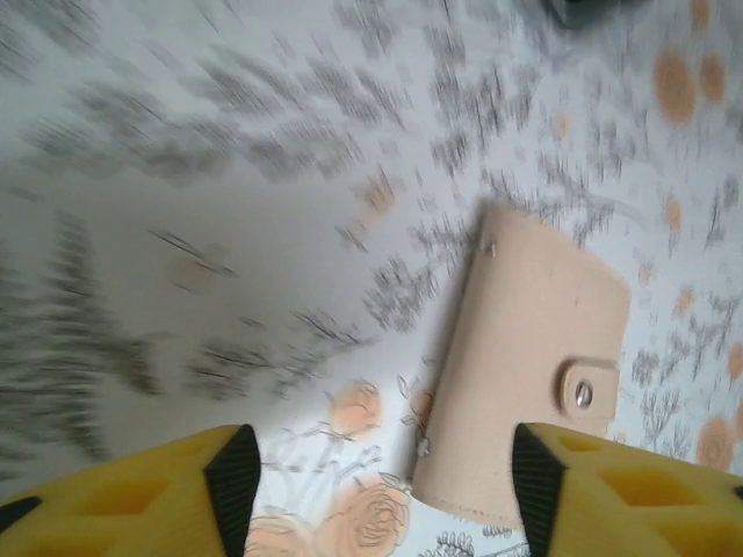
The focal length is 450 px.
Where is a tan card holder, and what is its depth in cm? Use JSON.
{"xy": [535, 348], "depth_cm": 16.2}
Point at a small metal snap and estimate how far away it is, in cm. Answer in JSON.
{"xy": [584, 391], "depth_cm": 16.8}
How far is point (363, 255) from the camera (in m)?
0.147
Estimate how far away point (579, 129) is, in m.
0.199
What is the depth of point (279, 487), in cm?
13.3
